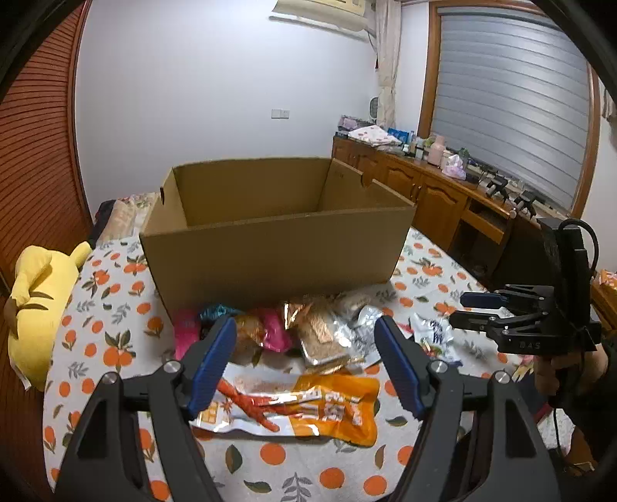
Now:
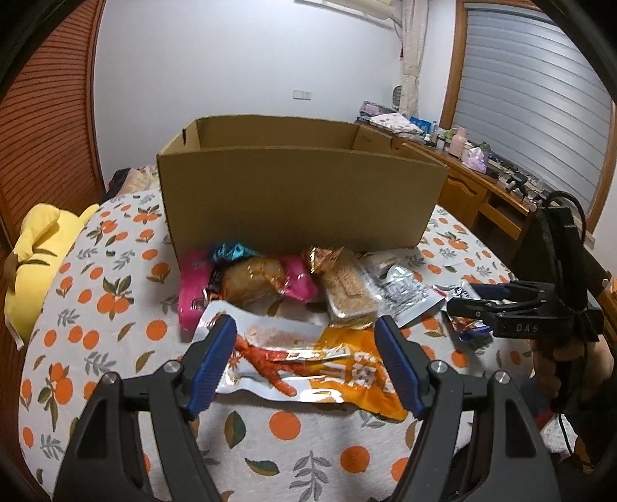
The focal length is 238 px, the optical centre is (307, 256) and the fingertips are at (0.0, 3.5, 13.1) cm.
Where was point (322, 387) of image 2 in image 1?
[300, 423]
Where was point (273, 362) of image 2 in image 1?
[258, 406]
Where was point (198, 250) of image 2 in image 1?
[187, 311]
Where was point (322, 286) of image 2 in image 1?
[296, 336]
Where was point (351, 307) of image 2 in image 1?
[322, 354]
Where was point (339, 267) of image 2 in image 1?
[312, 316]
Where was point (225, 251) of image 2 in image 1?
[209, 313]
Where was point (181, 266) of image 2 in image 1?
[173, 322]
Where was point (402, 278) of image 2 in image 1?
[372, 320]
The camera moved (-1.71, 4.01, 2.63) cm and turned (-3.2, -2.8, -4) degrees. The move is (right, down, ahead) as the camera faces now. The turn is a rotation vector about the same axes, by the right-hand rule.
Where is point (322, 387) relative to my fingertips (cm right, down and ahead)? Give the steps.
In image 1: (300, 423)
Lens distortion: too large to triangulate
Depth: about 14.3 cm
Right of the camera: about 1.0 cm
Down from the camera: about 8.8 cm
Offset = (right, down, depth) - fingertips = (1.0, 8.8, 14.3) - (0.0, 3.5, 13.1) = (1.0, 5.3, 1.2) cm
Would the fingertips close on that exact spot? no
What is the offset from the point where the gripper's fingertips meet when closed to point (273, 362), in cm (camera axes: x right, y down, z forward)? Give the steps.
In image 1: (258, 406)
Lens distortion: too large to triangulate
Depth: about 14.8 cm
Right of the camera: about -2.3 cm
Down from the camera: about 7.1 cm
Offset = (right, down, depth) - fingertips = (-2.3, 7.1, 14.8) - (0.0, 3.5, 13.1) = (-2.3, 3.6, 1.7) cm
Would the fingertips close on that exact spot? no
